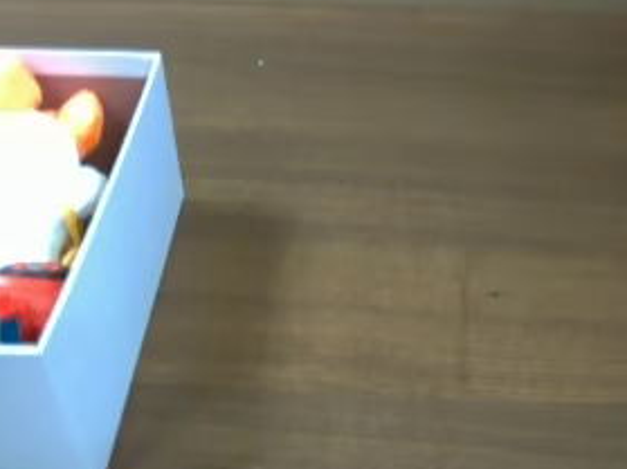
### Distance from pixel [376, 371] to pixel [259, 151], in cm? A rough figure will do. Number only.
18

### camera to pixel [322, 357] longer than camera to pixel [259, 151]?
no

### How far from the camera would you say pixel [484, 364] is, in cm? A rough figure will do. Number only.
34

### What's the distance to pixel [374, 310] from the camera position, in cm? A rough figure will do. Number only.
37

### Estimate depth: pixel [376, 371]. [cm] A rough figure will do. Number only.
34

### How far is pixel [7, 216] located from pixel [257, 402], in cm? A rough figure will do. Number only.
14

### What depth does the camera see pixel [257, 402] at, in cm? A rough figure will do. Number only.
32

